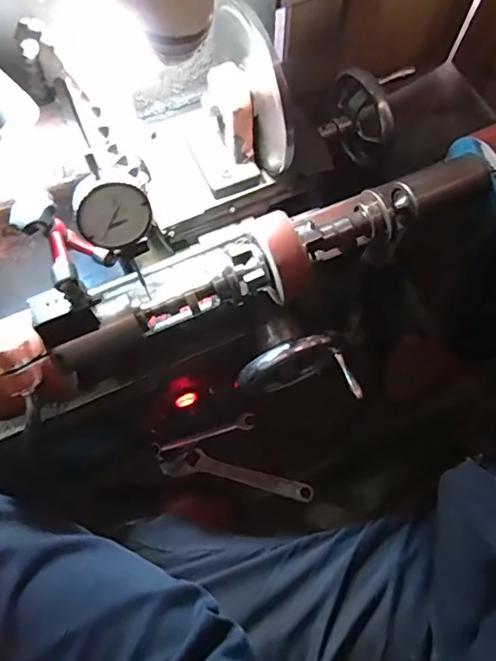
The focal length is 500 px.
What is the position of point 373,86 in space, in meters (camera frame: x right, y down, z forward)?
(0.157, -0.306, 0.599)

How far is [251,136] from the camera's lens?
537 mm

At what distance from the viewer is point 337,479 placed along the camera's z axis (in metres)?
1.04

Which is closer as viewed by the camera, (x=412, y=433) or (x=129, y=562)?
(x=129, y=562)

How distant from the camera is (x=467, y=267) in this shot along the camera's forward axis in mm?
724

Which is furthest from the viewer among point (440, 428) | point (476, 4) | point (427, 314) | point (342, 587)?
point (476, 4)

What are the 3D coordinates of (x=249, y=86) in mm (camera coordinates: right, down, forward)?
(2, -252, 489)

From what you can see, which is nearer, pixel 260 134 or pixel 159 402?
pixel 260 134

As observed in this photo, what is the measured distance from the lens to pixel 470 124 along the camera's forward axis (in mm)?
1418

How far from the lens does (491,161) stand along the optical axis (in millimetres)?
458

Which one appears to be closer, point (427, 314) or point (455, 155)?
point (455, 155)

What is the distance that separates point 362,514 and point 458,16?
50.58 inches

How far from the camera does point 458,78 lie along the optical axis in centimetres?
148.4

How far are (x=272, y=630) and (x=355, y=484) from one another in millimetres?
643

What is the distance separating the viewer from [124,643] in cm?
34.0

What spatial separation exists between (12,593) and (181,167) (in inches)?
20.35

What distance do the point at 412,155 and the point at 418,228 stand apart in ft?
2.77

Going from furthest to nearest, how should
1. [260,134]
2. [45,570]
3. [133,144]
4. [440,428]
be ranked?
[440,428]
[133,144]
[260,134]
[45,570]

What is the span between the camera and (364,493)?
1.05 metres

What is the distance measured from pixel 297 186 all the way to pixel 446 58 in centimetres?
115.5

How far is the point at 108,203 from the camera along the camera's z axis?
0.35m

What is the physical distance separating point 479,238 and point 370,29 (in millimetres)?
883

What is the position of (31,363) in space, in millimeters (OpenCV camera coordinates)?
(-168, 24, 384)
